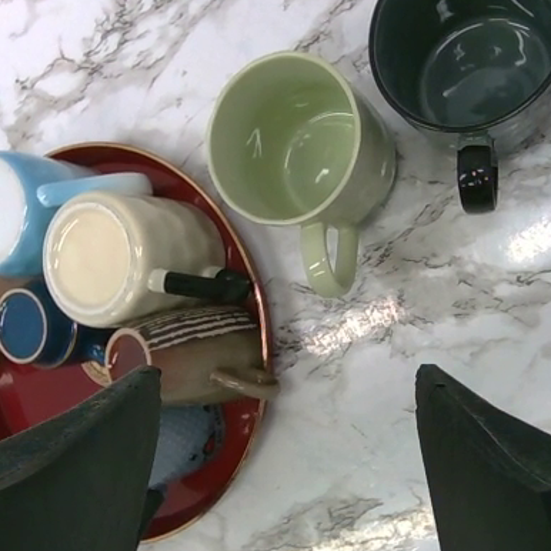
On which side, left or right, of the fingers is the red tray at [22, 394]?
left

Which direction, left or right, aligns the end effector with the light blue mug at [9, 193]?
left

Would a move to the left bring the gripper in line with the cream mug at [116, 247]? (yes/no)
yes

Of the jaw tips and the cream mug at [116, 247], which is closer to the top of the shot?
the cream mug at [116, 247]

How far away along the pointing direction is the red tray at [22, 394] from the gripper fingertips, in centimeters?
17.1 cm

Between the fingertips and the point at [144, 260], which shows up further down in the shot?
the fingertips

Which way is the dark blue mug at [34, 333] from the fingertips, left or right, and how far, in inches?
6.7 in to the left

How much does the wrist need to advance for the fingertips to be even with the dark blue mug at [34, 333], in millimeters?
139 mm

